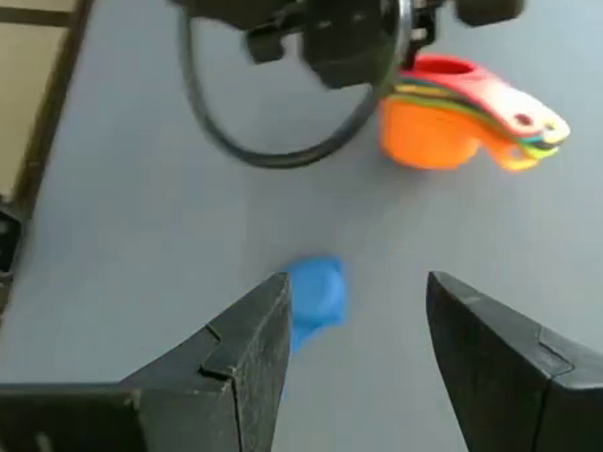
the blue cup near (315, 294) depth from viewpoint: 12.4 inches
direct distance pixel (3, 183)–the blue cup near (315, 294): 10.5 inches
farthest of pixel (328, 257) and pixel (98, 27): pixel (98, 27)
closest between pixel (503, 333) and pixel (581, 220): pixel (503, 333)
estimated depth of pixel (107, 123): 15.3 inches
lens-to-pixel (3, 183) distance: 14.2 inches
